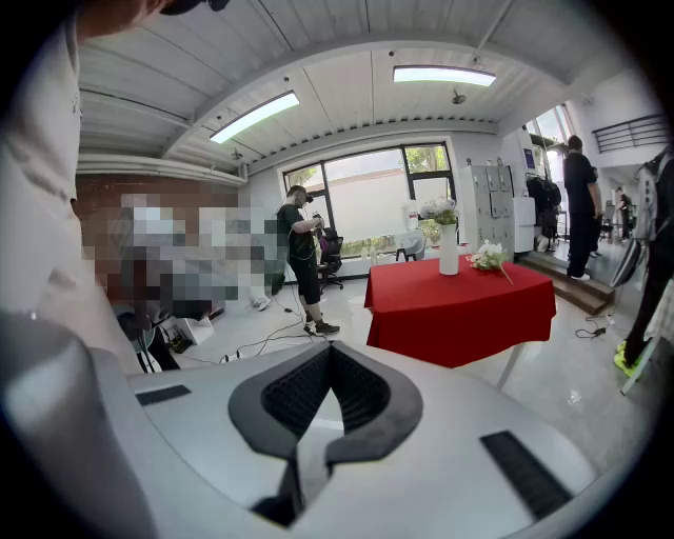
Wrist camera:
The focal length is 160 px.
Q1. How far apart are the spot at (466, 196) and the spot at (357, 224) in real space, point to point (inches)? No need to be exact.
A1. 86 in

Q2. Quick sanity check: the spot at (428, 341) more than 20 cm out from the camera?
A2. Yes

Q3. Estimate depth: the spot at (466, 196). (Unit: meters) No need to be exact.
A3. 2.26 m

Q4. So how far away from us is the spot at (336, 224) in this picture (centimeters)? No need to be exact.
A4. 342 cm

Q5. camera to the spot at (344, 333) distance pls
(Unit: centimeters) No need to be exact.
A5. 169 cm

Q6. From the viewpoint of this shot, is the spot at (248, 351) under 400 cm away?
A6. Yes

